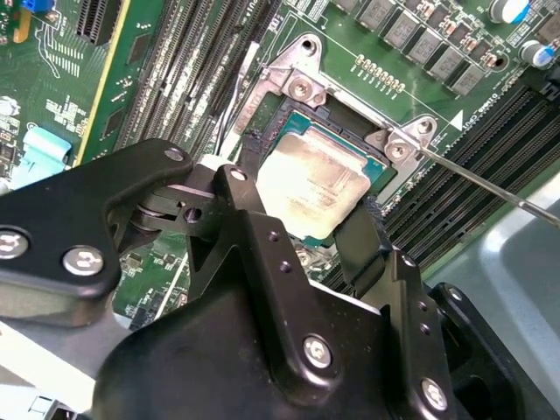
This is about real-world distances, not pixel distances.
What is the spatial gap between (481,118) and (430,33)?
0.140ft

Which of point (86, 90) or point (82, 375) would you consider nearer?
point (82, 375)

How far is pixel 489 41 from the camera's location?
11.9 centimetres

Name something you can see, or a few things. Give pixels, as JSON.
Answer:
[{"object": "thin steel wire locking lever", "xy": [488, 185]}]

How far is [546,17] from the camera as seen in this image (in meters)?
0.115

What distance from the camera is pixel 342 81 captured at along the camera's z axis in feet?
0.424

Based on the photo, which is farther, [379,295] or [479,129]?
[479,129]

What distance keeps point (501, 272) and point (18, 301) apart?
0.568ft

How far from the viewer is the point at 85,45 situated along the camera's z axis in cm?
12.7

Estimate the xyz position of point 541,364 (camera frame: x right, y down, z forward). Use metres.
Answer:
(0.094, 0.056, 0.123)

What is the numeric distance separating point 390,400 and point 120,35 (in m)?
0.111

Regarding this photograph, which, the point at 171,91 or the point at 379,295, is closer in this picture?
the point at 379,295

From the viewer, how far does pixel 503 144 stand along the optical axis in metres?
0.139

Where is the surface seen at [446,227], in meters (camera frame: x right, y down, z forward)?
(0.080, 0.009, 0.164)

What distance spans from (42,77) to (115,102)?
0.042 m

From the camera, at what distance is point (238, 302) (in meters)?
0.071

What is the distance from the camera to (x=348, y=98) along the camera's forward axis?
0.426ft

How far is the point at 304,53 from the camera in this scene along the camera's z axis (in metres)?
0.125
